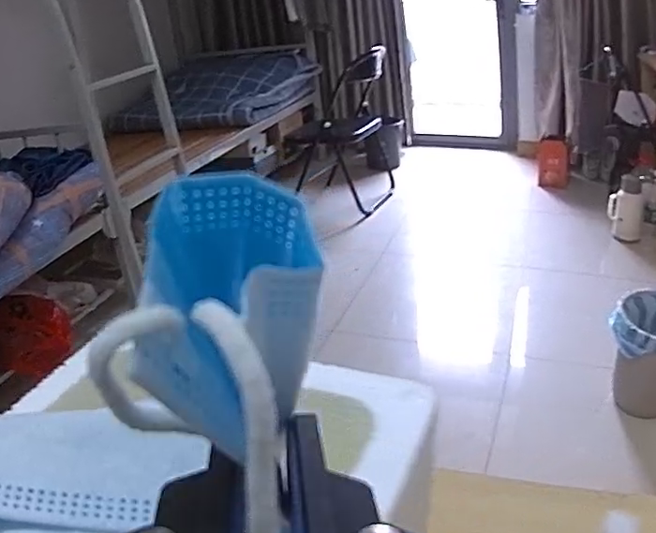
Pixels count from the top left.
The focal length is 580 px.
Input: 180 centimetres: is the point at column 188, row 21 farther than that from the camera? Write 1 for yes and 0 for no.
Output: 1
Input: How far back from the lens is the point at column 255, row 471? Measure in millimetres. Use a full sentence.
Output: The depth of the point at column 255, row 471 is 86 millimetres.
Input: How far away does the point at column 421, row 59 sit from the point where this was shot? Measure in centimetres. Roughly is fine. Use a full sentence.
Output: The point at column 421, row 59 sits 343 centimetres from the camera.
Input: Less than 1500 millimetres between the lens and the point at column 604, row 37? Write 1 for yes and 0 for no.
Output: 0
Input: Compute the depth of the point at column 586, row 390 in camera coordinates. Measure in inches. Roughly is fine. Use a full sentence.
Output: Relative to the camera, the point at column 586, row 390 sits at a depth of 59 inches.
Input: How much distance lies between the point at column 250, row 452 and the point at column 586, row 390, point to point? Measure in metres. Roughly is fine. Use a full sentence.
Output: The vector from the point at column 250, row 452 to the point at column 586, row 390 has a length of 1.64 metres.
